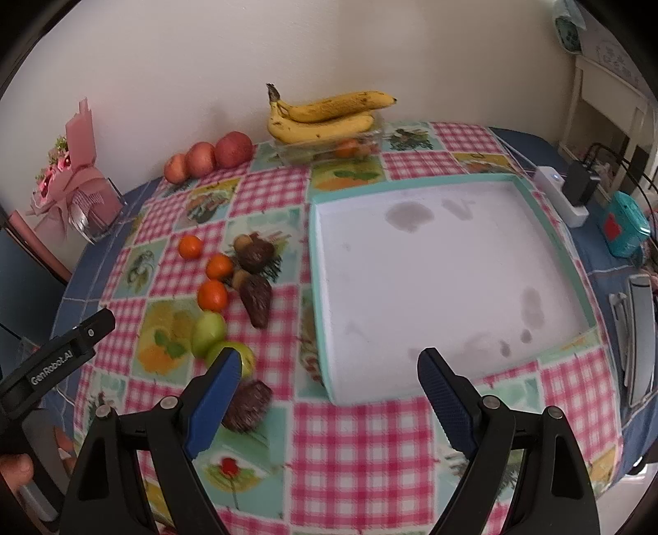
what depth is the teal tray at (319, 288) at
Approx. 23.7 centimetres

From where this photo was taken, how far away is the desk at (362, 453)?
Approx. 17.6 centimetres

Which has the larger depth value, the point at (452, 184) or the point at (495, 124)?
The point at (495, 124)

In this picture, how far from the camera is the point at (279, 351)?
Approx. 23.9 centimetres

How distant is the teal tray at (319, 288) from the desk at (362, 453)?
Approx. 15.5 centimetres

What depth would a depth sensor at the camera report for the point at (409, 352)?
Approx. 21.2 centimetres

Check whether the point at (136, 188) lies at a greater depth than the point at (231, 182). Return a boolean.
True

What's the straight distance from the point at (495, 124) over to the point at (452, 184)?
Approx. 33.6 centimetres

